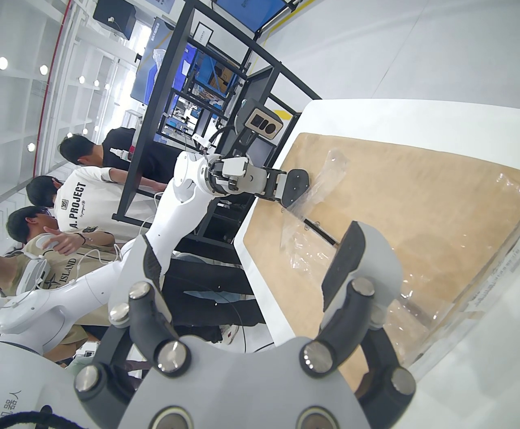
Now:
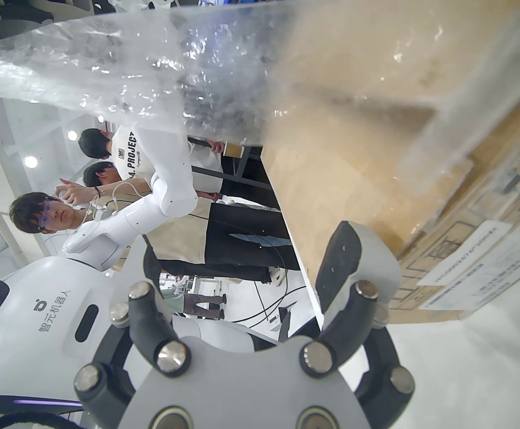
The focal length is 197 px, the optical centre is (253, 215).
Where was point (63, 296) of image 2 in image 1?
[13, 399]
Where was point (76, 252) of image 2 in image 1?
[15, 332]
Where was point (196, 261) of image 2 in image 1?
hidden
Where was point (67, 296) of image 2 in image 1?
[18, 398]
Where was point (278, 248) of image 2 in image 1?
[235, 304]
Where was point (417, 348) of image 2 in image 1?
hidden
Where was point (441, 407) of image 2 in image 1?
out of view
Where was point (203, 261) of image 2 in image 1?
hidden
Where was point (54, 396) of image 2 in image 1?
out of view
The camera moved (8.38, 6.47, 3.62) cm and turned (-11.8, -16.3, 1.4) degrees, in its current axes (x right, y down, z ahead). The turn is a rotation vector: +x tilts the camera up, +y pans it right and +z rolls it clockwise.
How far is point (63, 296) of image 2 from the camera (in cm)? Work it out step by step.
In image 1: (13, 399)
Lens distortion: too large to triangulate
Estimated depth: about 33.3 cm
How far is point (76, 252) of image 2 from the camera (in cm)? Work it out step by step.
In image 1: (15, 332)
Lens distortion: too large to triangulate
Estimated depth: about 47.1 cm
